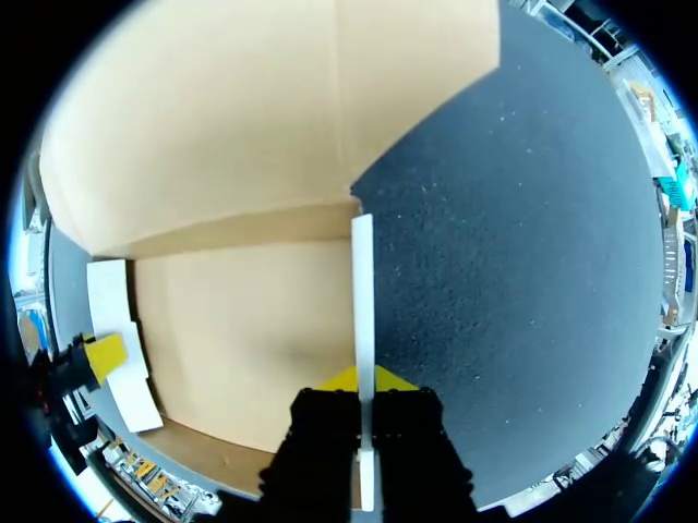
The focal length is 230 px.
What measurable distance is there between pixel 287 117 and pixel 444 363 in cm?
15.5

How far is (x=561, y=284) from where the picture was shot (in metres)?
0.106

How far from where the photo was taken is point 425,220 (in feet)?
0.344

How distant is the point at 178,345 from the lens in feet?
0.343

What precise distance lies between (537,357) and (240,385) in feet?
0.590

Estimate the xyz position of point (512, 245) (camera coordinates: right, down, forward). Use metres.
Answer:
(0.081, -0.018, 0.105)

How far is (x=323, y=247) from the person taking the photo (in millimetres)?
99

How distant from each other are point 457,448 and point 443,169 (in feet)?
0.566

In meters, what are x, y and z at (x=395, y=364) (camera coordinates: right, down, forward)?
(0.016, 0.043, 0.109)

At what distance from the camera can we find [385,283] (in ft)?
0.351

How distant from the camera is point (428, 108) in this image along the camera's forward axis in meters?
0.101

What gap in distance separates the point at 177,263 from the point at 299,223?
0.279ft

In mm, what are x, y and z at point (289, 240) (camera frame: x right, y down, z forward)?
(-33, -17, 98)

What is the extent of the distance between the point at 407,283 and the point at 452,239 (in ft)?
0.103

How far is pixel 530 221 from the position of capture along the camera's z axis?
104mm

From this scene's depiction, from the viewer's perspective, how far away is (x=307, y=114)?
94 mm

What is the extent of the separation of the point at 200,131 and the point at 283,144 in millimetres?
71

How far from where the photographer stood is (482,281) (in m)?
0.107
